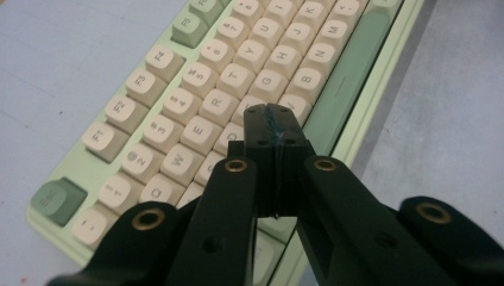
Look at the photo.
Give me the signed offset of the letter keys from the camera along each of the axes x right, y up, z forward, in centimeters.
[-0.8, 3.8, 14.6]

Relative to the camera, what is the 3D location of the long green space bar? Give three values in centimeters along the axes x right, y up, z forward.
[4.8, 3.1, 13.6]

